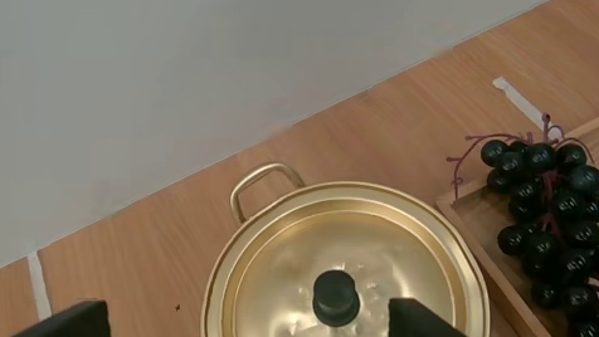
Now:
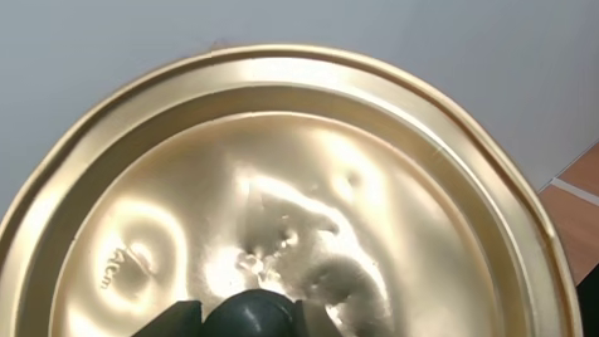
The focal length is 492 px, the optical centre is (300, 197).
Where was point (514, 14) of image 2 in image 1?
out of view
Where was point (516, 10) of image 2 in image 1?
out of view
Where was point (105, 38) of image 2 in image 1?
out of view
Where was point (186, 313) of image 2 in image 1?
on the gripper
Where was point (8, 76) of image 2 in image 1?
out of view
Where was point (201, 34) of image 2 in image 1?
out of view
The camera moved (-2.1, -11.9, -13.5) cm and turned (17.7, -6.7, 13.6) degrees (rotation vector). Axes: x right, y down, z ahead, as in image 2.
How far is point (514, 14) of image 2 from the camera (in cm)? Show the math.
Same point in image 1: out of view, so can't triangulate
Depth by eye ≈ 47.7 cm
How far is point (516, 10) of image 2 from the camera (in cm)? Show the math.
Same point in image 1: out of view, so can't triangulate
Depth by eye ≈ 47.6 cm
